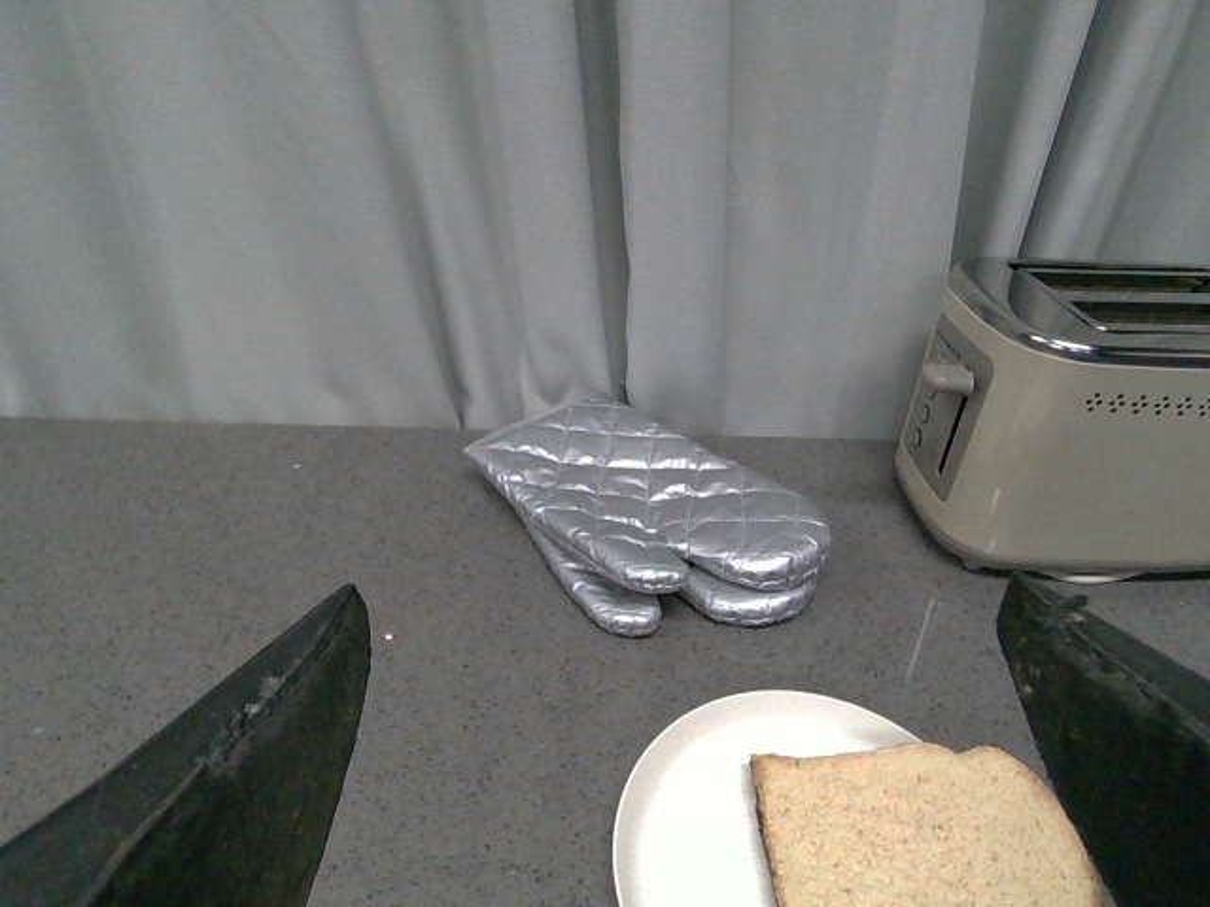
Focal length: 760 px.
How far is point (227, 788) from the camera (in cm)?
6.7
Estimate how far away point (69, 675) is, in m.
0.438
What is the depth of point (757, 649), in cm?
47.7
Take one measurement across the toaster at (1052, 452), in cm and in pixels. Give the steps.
Physical size ≈ 23.1 cm
Endpoints: (1052, 261), (1052, 575)
Apparent size = 575 - 261 = 314 px
